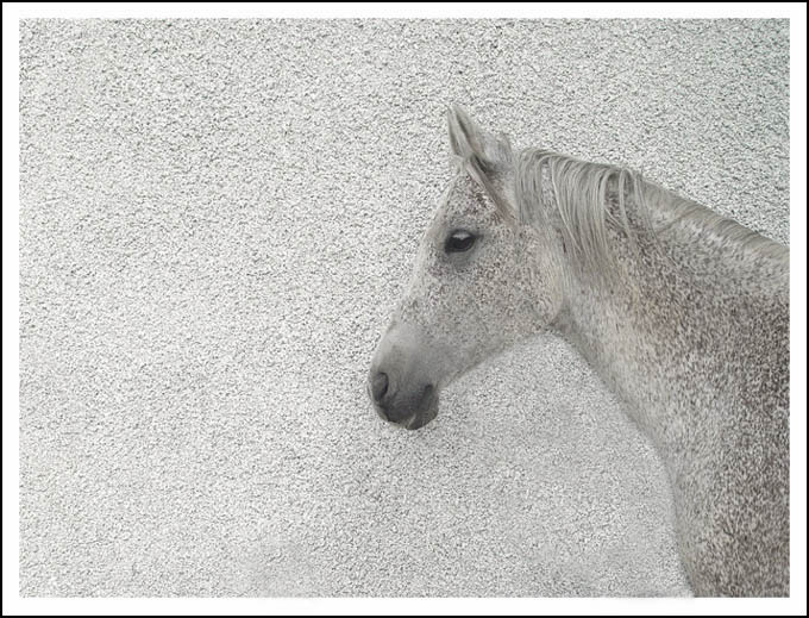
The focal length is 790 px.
<question>Give me the range from the camera to the horse seen at (624,323).
(A) 2.73 metres (B) 1.61 metres (C) 4.65 metres (D) 7.91 metres</question>
<answer>B</answer>
